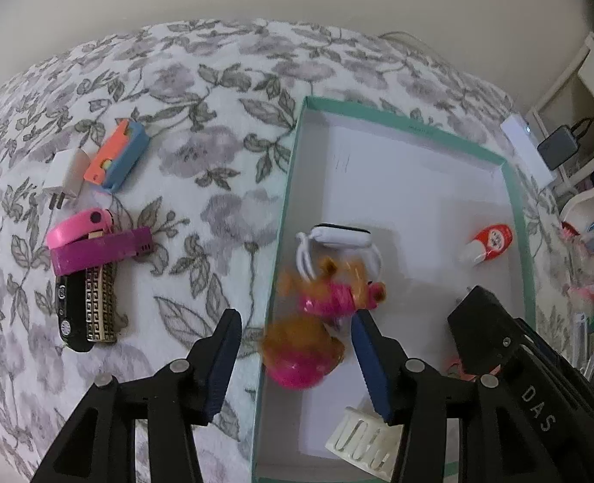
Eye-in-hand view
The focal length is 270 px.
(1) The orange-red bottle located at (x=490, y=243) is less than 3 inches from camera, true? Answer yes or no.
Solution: No
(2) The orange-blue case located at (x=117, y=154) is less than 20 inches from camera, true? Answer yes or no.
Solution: Yes
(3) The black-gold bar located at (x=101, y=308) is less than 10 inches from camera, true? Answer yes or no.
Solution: Yes
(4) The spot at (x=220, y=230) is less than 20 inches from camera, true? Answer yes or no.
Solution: Yes
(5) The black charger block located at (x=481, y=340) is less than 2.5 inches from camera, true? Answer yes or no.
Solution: No
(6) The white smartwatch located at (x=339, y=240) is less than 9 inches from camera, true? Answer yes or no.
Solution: Yes
